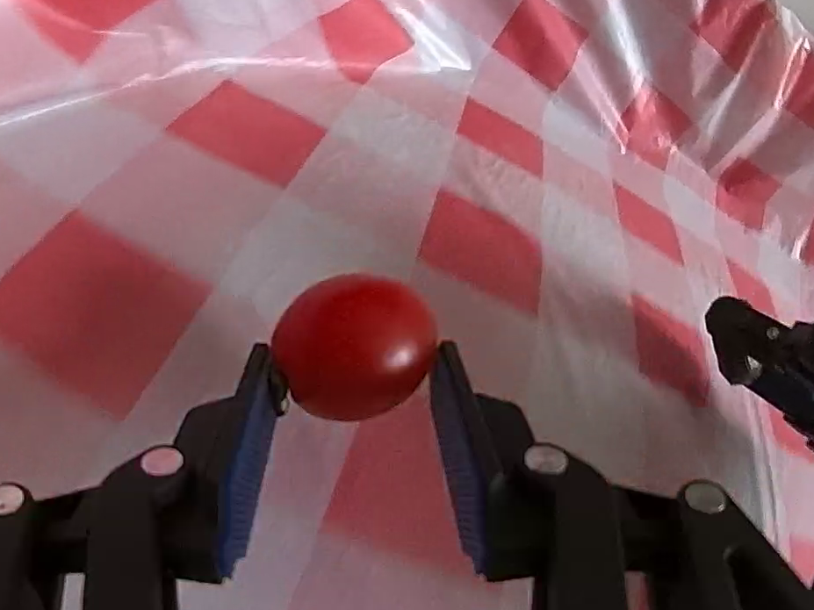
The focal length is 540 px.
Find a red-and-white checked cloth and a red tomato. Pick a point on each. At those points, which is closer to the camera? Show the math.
Red-and-white checked cloth: at (107, 23), depth ≈ 19.2 cm
Red tomato: at (356, 340), depth ≈ 11.3 cm
Comparison: 11.3 < 19.2
Closer: red tomato
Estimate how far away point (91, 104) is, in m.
0.20
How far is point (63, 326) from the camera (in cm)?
13.5
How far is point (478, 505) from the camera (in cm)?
7.4
